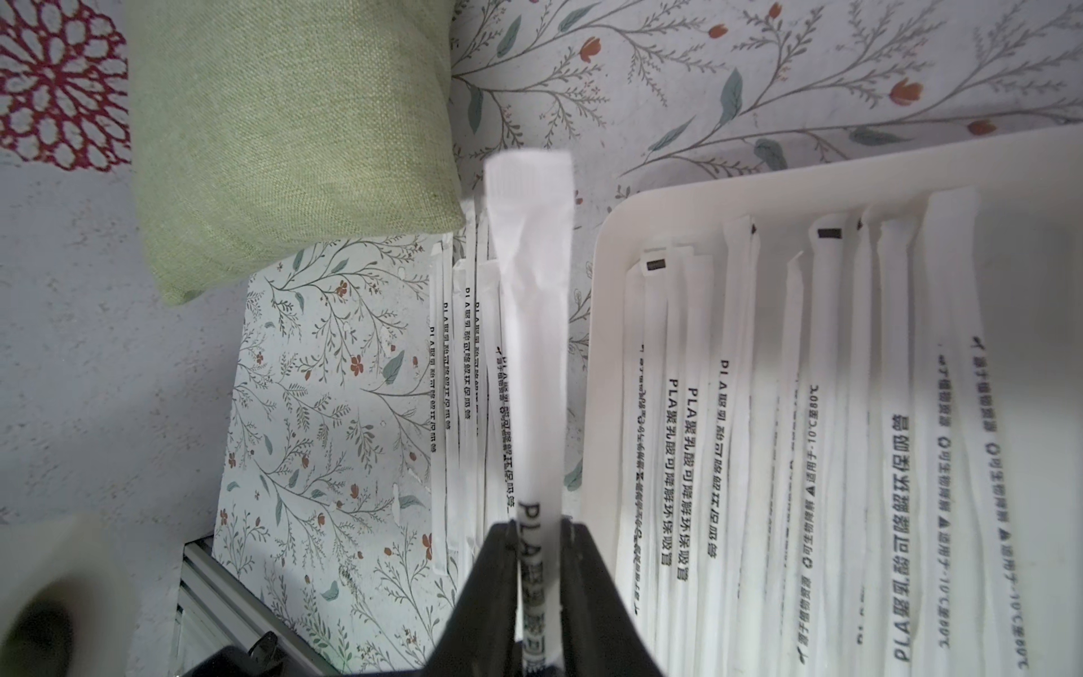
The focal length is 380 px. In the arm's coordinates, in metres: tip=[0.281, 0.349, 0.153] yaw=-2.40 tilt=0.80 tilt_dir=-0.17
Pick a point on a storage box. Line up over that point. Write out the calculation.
Storage box: pixel (603, 246)
Where the gripper would land: (538, 547)
Gap right in the image ≈ -0.022 m, ignoring height (the point only appears right of the landing spot because of the viewpoint)
Gap up in the image ≈ 0.108 m
Image right, in the arm's axes = (cos(yaw), sin(yaw)) = (cos(-2.40), sin(-2.40)) = (-0.737, -0.675)
Image up, in the arm's axes = (-sin(yaw), cos(yaw)) = (0.675, -0.737)
Move = gap right × image right + gap up × image up = -0.022 × (-0.737, -0.675) + 0.108 × (0.675, -0.737) = (0.089, -0.065) m
New position = tip + move = (0.281, 0.349) + (0.089, -0.065) = (0.370, 0.284) m
Distance to move = √(0.089² + (-0.065)²) = 0.110 m
Lined up before the move (within 0.02 m)? 0.110 ≥ 0.02, so no
